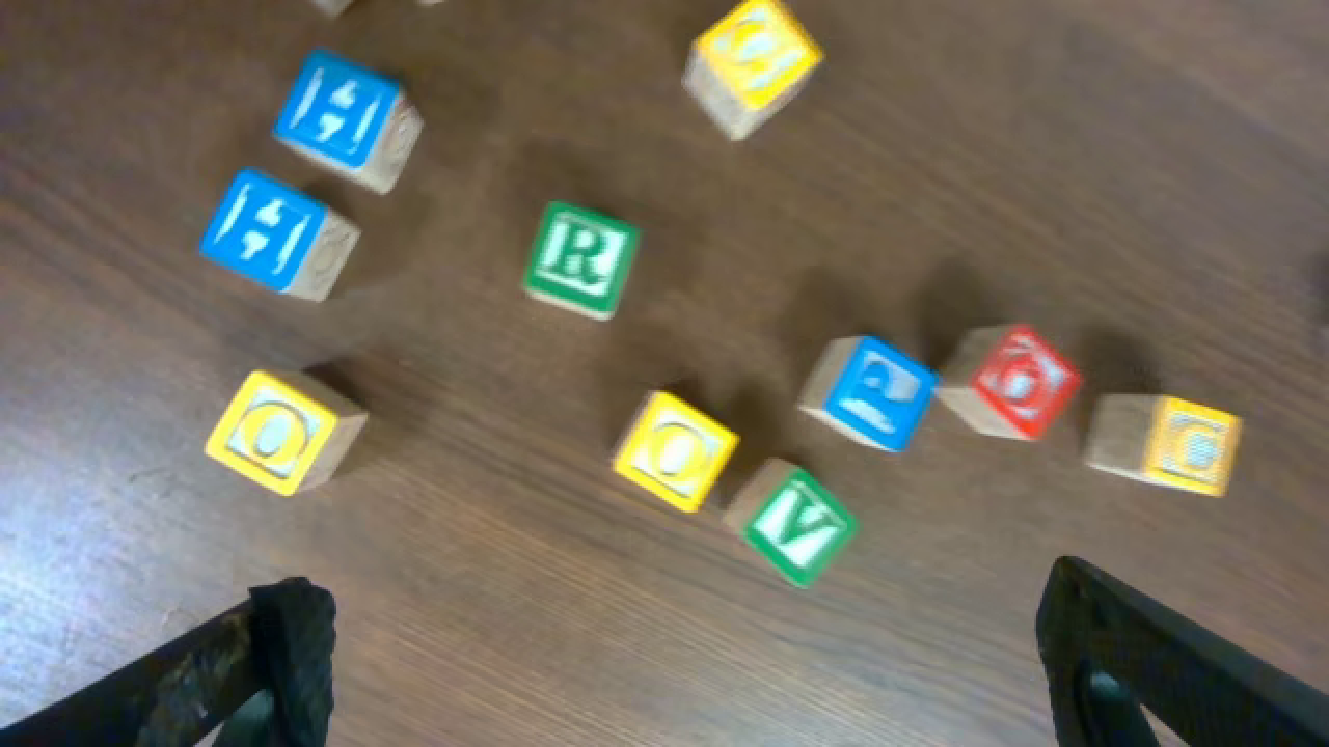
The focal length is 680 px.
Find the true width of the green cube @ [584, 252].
The green cube @ [584, 252]: about 3.2 cm.
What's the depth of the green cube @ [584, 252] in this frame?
I'd estimate 22.0 cm.
